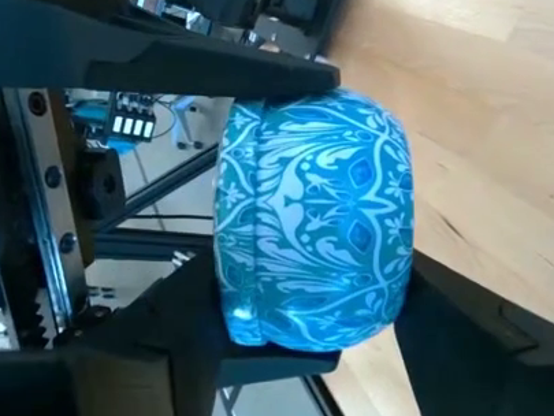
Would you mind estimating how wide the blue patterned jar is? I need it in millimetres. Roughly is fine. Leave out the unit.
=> 38
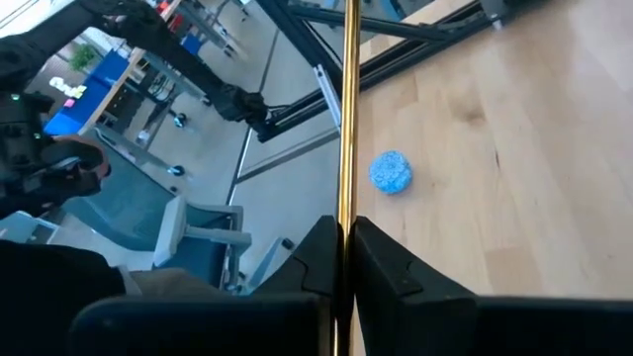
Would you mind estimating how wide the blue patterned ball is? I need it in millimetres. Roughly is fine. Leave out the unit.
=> 59
